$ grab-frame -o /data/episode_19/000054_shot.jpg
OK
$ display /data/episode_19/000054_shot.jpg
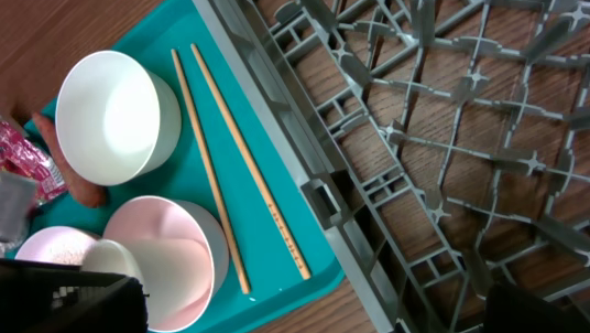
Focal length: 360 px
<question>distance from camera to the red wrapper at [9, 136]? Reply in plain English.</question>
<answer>Approximately 40.1 centimetres.</answer>
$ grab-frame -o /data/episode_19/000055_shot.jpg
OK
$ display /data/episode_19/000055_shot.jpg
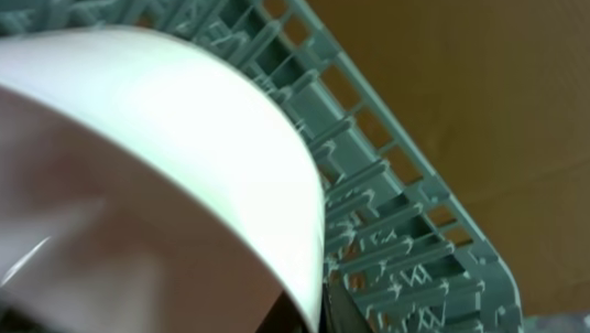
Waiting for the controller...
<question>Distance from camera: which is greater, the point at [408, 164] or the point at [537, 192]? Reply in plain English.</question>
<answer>The point at [537, 192], I'd say.</answer>
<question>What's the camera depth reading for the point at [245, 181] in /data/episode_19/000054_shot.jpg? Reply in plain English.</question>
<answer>Approximately 33.3 centimetres.</answer>
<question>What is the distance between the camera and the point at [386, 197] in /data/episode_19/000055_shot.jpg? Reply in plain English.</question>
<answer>39.5 centimetres or so.</answer>
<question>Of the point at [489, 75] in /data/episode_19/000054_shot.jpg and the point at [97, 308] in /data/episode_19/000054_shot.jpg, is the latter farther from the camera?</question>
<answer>No</answer>
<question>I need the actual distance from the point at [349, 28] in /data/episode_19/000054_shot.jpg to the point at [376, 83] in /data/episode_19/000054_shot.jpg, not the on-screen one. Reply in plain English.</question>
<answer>About 4.9 centimetres apart.</answer>
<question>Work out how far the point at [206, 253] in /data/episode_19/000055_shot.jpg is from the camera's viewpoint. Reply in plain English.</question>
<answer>Roughly 14.6 centimetres.</answer>
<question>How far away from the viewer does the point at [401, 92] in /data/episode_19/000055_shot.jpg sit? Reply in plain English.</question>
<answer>About 47.1 centimetres from the camera.</answer>
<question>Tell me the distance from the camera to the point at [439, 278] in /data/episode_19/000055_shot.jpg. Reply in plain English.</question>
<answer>Looks like 41.3 centimetres.</answer>
